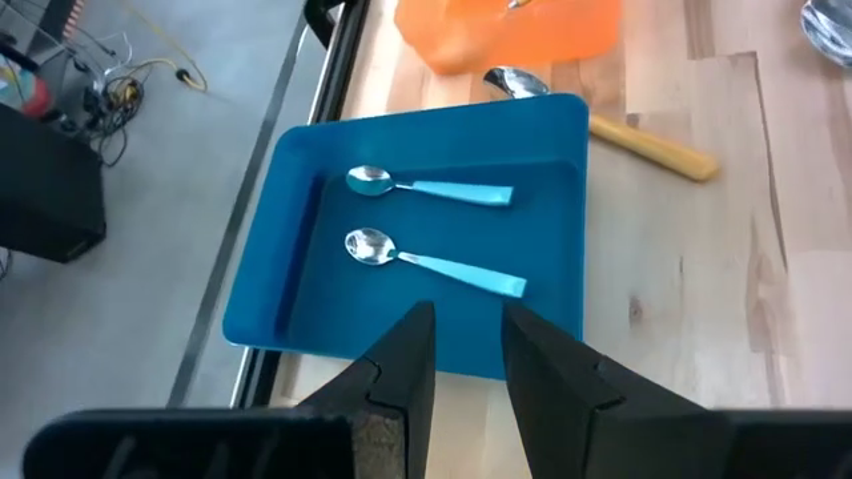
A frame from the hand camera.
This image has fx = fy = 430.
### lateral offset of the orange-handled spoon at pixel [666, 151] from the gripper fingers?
15.5 centimetres to the right

